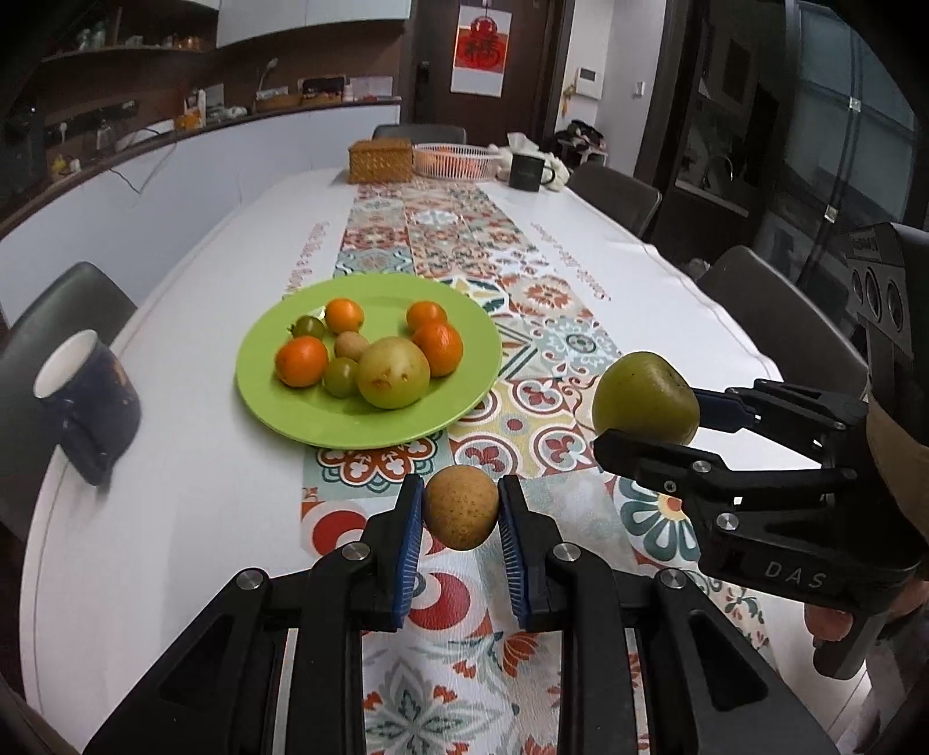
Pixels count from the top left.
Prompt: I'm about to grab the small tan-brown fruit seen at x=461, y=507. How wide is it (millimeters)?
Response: approx. 24 millimeters

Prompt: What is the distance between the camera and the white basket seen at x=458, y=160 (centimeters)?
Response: approx. 76.5 centimeters

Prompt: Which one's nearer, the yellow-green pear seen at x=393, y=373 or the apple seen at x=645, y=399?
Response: the apple

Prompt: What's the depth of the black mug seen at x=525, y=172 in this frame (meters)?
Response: approx. 0.768 meters

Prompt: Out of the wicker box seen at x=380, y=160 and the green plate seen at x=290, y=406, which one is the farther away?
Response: the wicker box

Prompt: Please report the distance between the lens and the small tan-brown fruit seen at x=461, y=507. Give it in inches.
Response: approx. 4.1 inches

